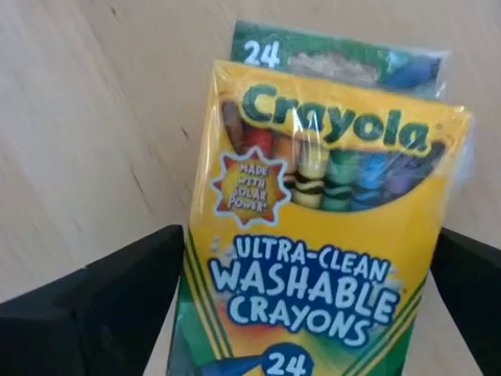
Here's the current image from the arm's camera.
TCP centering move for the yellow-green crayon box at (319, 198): 0.0 in right, 0.9 in up
